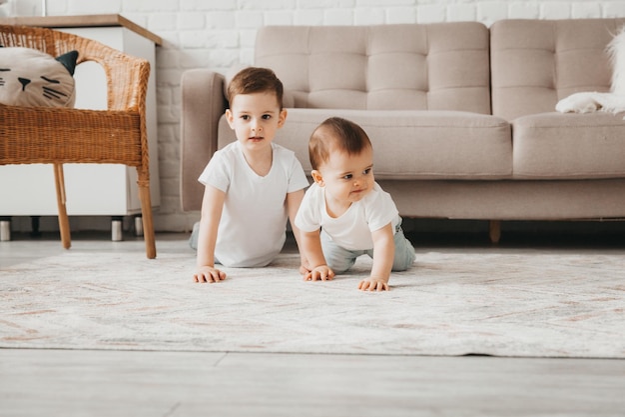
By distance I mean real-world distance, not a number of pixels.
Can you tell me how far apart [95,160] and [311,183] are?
2.23 ft

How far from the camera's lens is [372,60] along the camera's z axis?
2.87m

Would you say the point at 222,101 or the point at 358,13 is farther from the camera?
the point at 358,13

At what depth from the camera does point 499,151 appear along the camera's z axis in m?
2.20

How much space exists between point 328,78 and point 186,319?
1.80 m

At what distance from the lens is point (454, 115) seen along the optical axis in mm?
2266

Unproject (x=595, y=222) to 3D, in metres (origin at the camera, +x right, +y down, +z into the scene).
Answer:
(1.23, 0.06, 3.01)

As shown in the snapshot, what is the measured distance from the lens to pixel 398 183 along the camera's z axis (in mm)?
2297

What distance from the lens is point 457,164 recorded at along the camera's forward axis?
221cm

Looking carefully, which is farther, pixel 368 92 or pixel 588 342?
pixel 368 92

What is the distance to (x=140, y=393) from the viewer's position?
0.82 metres

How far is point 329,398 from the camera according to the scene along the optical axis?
0.80 meters

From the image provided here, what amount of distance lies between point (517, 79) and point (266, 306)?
186 centimetres

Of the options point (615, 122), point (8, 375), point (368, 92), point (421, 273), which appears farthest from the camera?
point (368, 92)

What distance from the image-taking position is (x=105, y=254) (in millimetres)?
2271

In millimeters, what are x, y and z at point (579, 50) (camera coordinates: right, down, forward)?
(1076, -636, 2785)

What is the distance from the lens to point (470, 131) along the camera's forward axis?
221 cm

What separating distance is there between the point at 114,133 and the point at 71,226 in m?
1.27

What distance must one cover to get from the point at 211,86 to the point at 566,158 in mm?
1155

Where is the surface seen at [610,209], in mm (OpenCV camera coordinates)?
(971, 3, 2252)

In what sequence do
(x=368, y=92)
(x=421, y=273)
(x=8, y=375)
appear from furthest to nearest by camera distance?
(x=368, y=92) > (x=421, y=273) > (x=8, y=375)

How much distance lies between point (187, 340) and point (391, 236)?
0.71 m

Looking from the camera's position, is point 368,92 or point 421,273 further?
point 368,92
